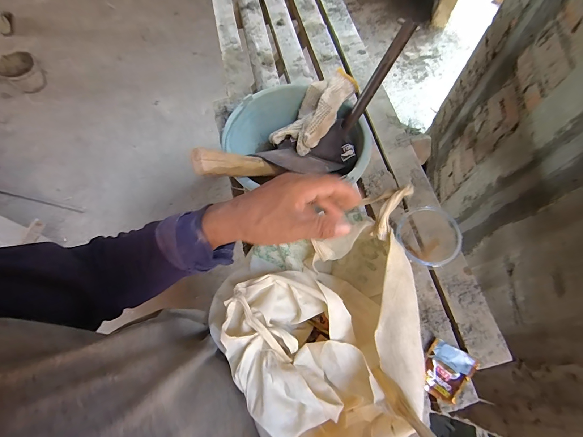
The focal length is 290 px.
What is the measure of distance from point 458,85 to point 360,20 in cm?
127.4

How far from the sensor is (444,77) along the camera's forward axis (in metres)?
1.950

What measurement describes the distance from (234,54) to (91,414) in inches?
34.78

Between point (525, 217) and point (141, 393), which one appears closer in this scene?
point (141, 393)

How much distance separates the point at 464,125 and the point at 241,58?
0.934 m

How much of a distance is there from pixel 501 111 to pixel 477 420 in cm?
94.9

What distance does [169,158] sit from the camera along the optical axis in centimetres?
167.7

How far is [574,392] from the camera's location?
529 mm

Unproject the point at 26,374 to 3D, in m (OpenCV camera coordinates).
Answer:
(-0.161, 0.095, 0.173)

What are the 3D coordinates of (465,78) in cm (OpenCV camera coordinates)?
(78.0, -62.9, 128.4)

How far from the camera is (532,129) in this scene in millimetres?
766

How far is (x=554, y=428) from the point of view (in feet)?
1.828

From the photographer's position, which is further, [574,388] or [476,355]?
[574,388]

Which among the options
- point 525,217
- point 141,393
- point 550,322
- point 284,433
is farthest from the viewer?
point 525,217

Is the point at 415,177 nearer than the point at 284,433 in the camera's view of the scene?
No

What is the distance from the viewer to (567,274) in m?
0.581

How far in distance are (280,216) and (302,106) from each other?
0.334 m

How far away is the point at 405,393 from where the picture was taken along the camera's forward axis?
29.1cm

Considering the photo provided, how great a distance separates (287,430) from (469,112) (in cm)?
129.2

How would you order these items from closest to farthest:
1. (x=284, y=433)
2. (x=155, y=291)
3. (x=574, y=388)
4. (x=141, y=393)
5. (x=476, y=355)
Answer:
(x=141, y=393), (x=284, y=433), (x=155, y=291), (x=476, y=355), (x=574, y=388)

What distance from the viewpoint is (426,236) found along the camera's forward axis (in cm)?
57.5

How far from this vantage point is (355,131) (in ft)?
1.613

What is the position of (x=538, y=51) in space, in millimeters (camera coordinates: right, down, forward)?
(703, -475, 813)
